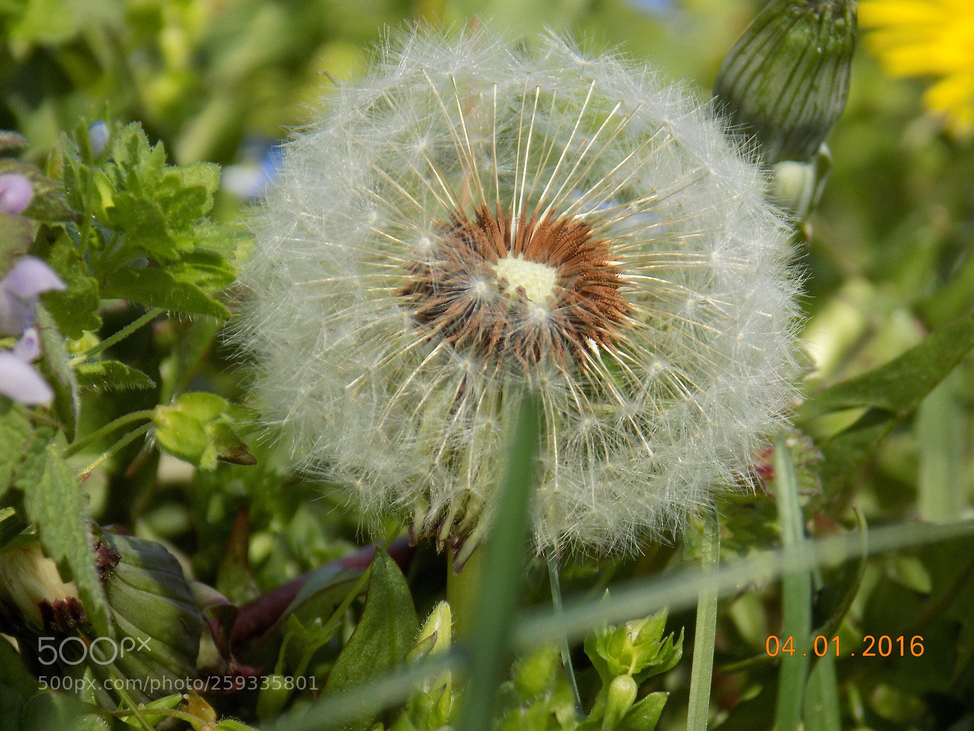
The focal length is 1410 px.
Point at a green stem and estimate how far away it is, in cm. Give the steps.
Position in the image: (558, 613)
Edge pixels: (548, 549), (579, 713)
Size in the image = sqrt((579 - 548)**2 + (713 - 549)**2) = 167 px
Physical size ~ 1.2 cm
Distance from the camera = focal length * physical size / size in the image = 1410 * 1.2 / 167 = 10.1 cm
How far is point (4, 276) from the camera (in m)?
0.090
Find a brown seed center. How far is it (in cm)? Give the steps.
Position in the image: (518, 289)
Edge pixels: (409, 279), (623, 298)
Size in the image = sqrt((623 - 409)**2 + (298 - 279)**2) = 215 px
Physical size ~ 1.8 cm
Distance from the camera = focal length * physical size / size in the image = 1410 * 1.8 / 215 = 11.8 cm
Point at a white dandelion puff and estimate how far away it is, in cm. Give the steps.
Position in the image: (521, 292)
Edge pixels: (256, 222), (794, 370)
Size in the image = sqrt((794 - 256)**2 + (370 - 222)**2) = 558 px
Physical size ~ 4.6 cm
Distance from the camera = focal length * physical size / size in the image = 1410 * 4.6 / 558 = 11.6 cm
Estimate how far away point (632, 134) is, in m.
0.123
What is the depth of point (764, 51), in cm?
11.9
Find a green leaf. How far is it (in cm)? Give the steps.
Position in the image: (63, 526)
Edge pixels: (34, 451), (105, 633)
Size in the image = sqrt((105 - 34)**2 + (633 - 451)**2) = 195 px
Physical size ~ 1.3 cm
Distance from the camera = focal length * physical size / size in the image = 1410 * 1.3 / 195 = 9.4 cm
